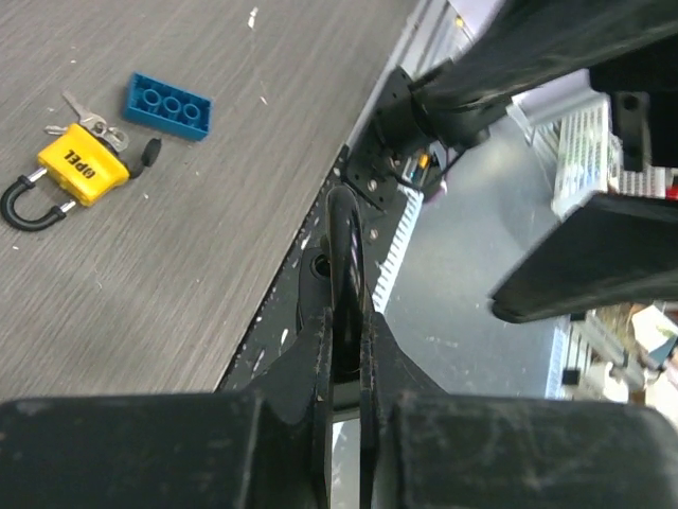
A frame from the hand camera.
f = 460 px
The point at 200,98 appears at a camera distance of 38.6 cm.
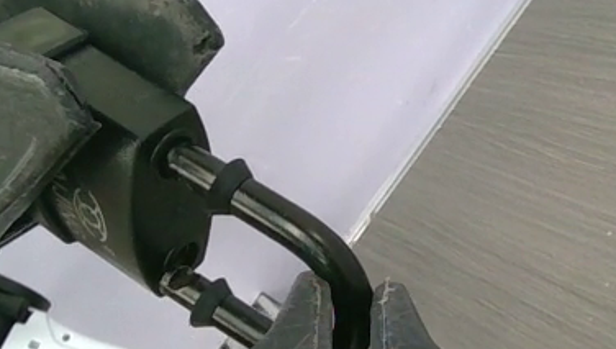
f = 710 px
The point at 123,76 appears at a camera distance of 16.1 cm.
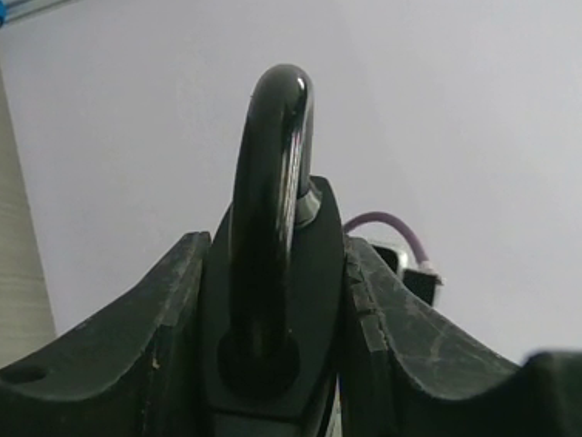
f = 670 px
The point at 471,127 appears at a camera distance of 89.9 cm.
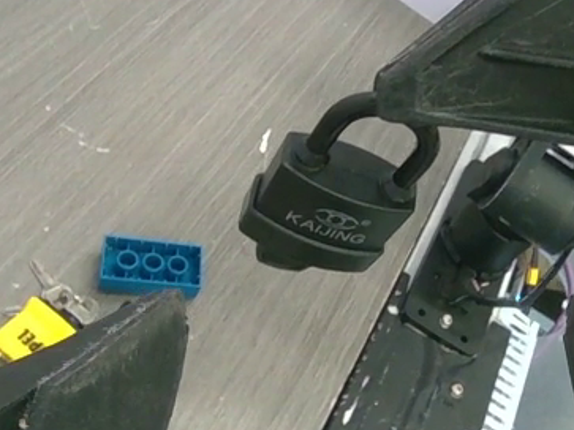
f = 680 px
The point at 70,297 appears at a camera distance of 45.2 cm.
